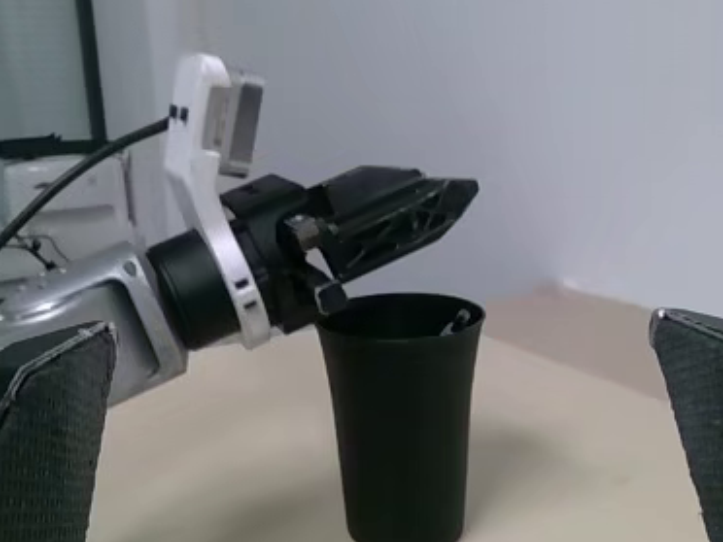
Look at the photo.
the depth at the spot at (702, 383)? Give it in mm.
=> It's roughly 92 millimetres from the lens.
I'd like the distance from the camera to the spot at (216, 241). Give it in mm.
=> The depth is 296 millimetres.
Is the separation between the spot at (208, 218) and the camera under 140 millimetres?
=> no
